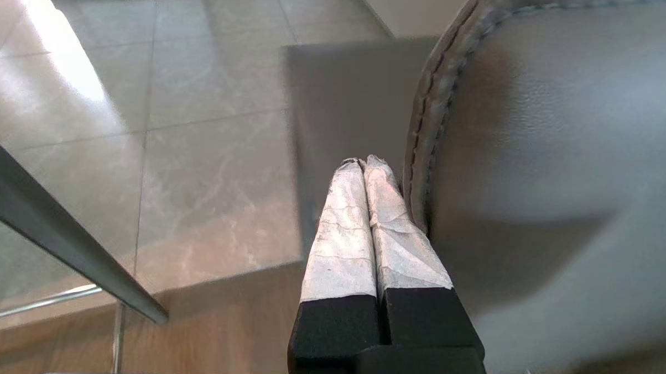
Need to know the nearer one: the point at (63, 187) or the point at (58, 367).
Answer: The point at (58, 367), by the look of it.
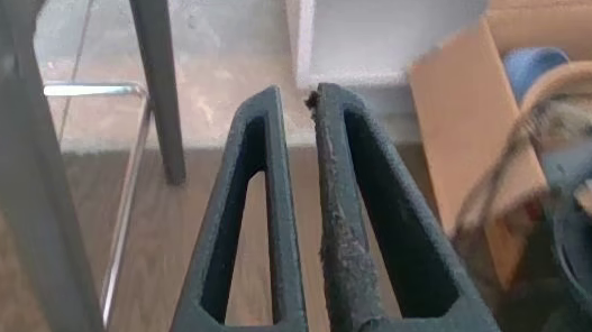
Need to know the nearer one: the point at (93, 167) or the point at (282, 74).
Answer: The point at (93, 167), by the look of it.
